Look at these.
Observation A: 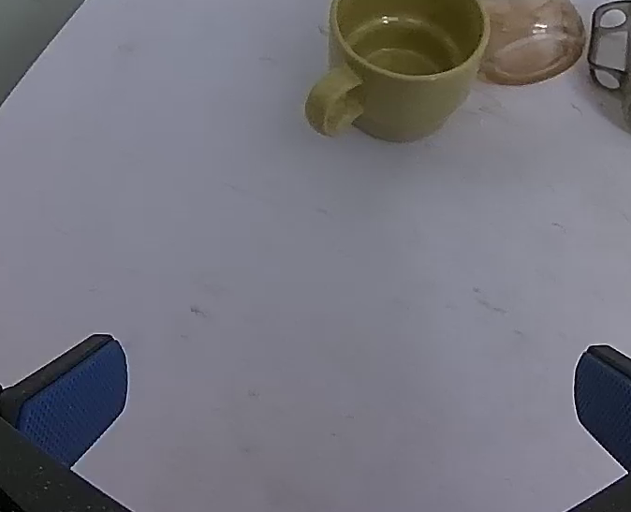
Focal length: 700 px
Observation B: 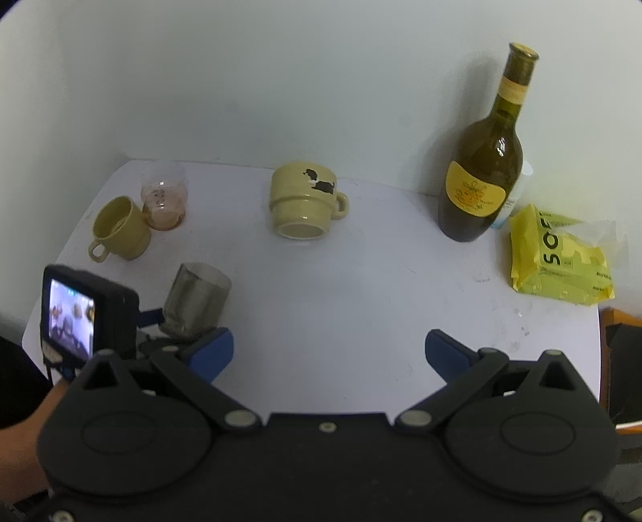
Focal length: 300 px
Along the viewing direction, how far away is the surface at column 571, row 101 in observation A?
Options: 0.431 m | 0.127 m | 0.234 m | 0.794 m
0.431 m
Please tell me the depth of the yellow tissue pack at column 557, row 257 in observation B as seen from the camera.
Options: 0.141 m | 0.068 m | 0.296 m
0.296 m
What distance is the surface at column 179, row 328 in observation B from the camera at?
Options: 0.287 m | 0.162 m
0.287 m
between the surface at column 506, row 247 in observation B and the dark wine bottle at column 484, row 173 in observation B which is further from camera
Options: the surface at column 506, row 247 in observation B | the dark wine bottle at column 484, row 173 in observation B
the surface at column 506, row 247 in observation B
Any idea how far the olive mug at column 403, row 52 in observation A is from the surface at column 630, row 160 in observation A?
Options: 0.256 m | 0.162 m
0.162 m
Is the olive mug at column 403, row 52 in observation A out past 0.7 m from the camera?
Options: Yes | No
No
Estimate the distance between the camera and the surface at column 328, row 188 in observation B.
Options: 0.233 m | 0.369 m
0.369 m
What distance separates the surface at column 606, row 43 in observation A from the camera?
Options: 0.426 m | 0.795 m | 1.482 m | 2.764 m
0.426 m
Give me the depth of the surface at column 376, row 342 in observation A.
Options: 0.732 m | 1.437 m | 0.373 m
0.373 m
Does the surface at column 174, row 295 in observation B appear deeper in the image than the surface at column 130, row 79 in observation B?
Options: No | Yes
No
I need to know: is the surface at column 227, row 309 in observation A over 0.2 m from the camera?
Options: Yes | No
Yes
